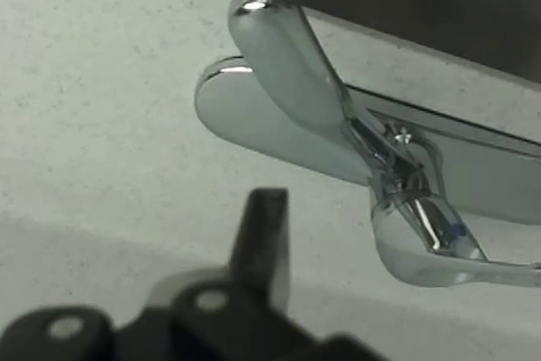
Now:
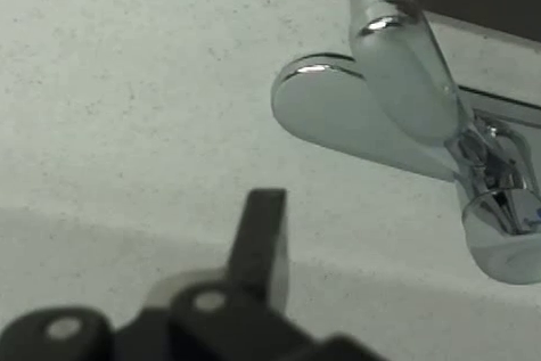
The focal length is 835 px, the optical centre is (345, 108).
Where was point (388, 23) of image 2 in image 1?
[264, 5]
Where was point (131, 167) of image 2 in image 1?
[60, 162]
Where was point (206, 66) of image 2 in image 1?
[132, 64]
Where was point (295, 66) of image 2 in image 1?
[217, 67]
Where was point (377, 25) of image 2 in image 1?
[252, 6]
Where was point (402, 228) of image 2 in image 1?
[324, 234]
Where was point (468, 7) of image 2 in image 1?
[392, 22]
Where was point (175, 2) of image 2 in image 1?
[102, 0]
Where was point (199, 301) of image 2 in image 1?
on the gripper
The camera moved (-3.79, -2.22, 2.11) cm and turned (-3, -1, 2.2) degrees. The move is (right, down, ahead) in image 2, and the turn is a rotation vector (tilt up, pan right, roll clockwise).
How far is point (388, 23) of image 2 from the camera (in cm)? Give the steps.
In image 1: (264, 5)
Lens distortion: small
Corrected for the turn = (264, 5) rotated by (3, 1, -2.2) degrees = (273, -37)
Disparity in x = 273 - 388 = -115 px
Pixels from centre = 273 - 345 = -72 px
Depth = (focal length * move right - pixels from centre * move ahead) / disparity = (835 * (-3.79) - (-72) * 2.11) / (-115) = (-3164.65 - (-151.92)) / (-115) = -3012.73 / (-115) = 26.2 cm
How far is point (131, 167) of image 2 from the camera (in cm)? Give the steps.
In image 1: (60, 162)
Lens distortion: small
Corrected for the turn = (60, 162) rotated by (3, 1, -2.2) degrees = (78, 129)
Disparity in x = 78 - 131 = -53 px
Pixels from centre = 78 - 345 = -267 px
Depth = (focal length * move right - pixels from centre * move ahead) / disparity = (835 * (-3.79) - (-267) * 2.11) / (-53) = (-3164.65 - (-563.37)) / (-53) = -2601.28 / (-53) = 49.1 cm
